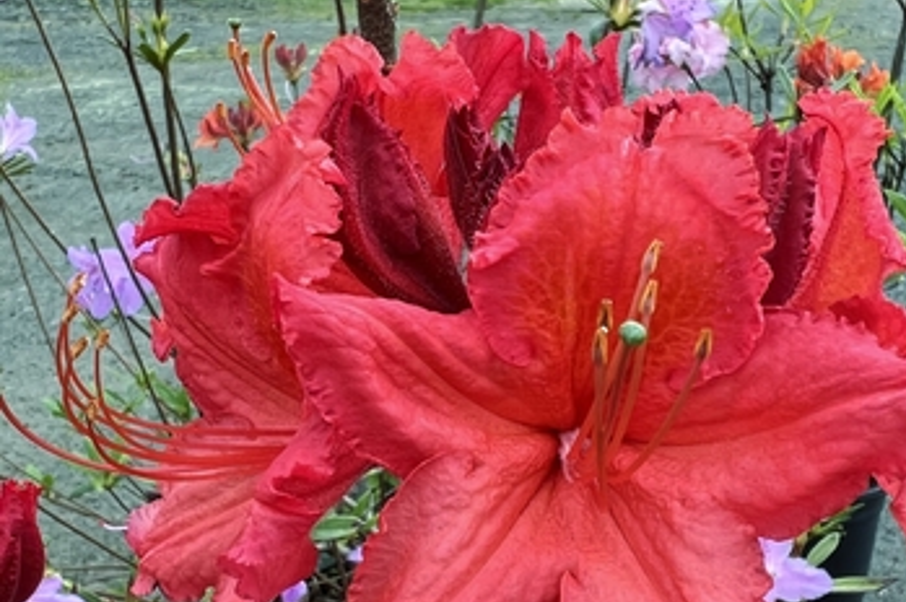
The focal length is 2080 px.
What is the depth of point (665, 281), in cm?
24.8
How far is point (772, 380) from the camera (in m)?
0.246
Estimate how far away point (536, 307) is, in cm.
24.6
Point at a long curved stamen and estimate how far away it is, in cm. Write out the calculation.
Location: (626, 382)
Edges: (603, 504), (660, 245)
Span in the image = √((660 − 603)² + (504 − 245)²) = 265 px
Real span ≈ 3.2 cm
Distance from the camera = focal length × real span / span in the image = 2080 × 3.2 / 265 = 25.1 cm
